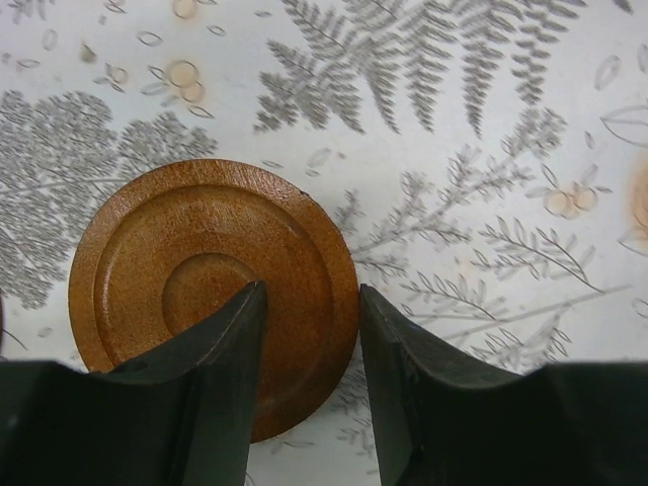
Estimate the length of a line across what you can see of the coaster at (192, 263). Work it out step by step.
Physical span ≈ 10.4 cm
Edges: (86, 230), (352, 346)
Span in the image = √((352 - 86)² + (346 - 230)²) = 290 px
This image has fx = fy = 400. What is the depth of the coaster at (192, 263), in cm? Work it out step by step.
Depth = focal length × physical span / span in the image = 400 × 10.4 / 290 = 14.3 cm
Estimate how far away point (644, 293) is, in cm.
15.1
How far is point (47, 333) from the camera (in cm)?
16.2
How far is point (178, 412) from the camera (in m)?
0.055
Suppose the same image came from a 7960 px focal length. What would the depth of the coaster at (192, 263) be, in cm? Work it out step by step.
Depth = focal length × physical span / span in the image = 7960 × 10.4 / 290 = 285.5 cm
